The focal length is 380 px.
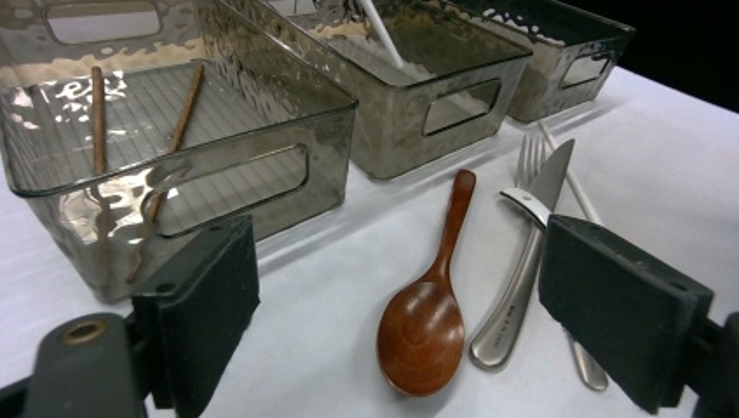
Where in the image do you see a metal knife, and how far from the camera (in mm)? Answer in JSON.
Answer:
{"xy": [523, 262], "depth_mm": 235}

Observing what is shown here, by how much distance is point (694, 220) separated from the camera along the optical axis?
29.3 cm

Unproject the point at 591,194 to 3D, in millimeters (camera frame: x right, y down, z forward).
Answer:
(179, -12, 302)

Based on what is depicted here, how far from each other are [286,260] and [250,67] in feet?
0.580

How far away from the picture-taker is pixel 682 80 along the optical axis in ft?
1.986

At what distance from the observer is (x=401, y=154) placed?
271 mm

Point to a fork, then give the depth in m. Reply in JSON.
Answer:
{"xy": [527, 161], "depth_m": 0.319}

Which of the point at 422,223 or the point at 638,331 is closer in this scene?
the point at 638,331

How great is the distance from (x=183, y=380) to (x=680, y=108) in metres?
0.570

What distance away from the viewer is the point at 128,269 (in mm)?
178

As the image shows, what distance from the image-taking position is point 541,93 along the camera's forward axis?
1.129ft

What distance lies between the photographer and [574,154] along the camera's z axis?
0.344m

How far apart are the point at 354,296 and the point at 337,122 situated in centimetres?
9.6

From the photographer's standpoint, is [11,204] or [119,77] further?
[119,77]

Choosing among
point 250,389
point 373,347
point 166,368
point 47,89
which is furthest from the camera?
point 47,89

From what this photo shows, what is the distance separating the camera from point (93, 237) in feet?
0.519

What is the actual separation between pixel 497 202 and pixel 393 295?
120mm

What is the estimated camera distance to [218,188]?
25.3 centimetres

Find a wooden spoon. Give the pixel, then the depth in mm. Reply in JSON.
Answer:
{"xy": [427, 321], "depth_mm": 180}

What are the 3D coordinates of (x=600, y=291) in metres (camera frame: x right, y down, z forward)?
(0.048, 0.017, 0.079)
